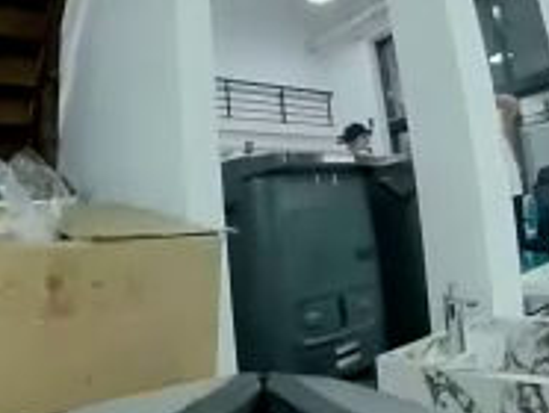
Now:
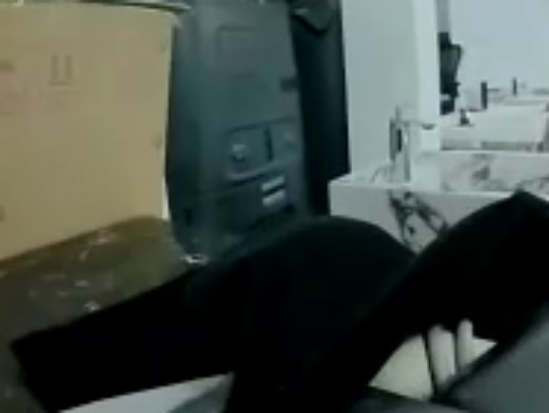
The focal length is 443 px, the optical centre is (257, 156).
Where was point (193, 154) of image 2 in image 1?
[271, 322]
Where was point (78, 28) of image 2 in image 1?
[147, 256]
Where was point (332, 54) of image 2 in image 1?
[413, 218]
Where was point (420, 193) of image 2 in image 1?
[454, 371]
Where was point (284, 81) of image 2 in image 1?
[360, 251]
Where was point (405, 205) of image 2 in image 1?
[438, 382]
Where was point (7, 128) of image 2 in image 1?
[97, 323]
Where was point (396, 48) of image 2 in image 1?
[468, 211]
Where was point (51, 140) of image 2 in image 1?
[128, 330]
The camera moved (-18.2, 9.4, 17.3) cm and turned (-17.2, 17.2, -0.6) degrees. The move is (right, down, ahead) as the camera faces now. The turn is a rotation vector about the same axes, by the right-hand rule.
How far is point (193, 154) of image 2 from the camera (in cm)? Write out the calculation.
Same point in image 1: (271, 322)
Lens distortion: too large to triangulate
Depth by eye ≈ 105.5 cm
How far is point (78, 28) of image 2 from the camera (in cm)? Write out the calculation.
Same point in image 1: (147, 256)
Lens distortion: too large to triangulate
Depth by eye ≈ 44.2 cm
